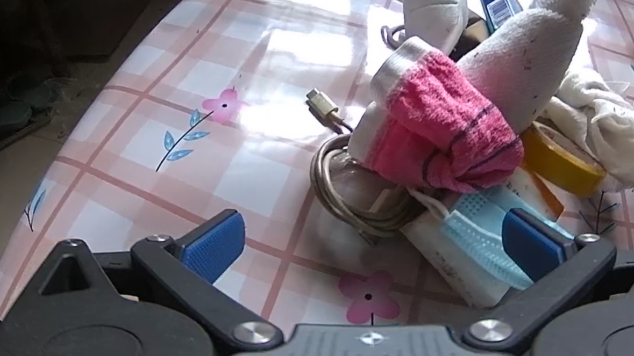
Plotting raw top-origin pixel (x, y) centers on a standard y-up chart, which point sits nearer the chart's bottom, the blue face mask or the white rag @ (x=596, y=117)?
=> The white rag.
Suppose the picture is reflected across a vertical line. Would the white rag then sit to the left or right of the blue face mask?
=> Left.
If an object sitting exactly at the photo's centre swapped places with the pink cloth @ (x=443, y=136), which way would that object move, left or right?
=> Right.
Quick one: tapping the blue face mask to move it nearer the white rag. right or left side, as seen in the image?
=> Left.
Does a band rising from the image's bottom edge touch the white rag before it touches the blue face mask?
=> No.
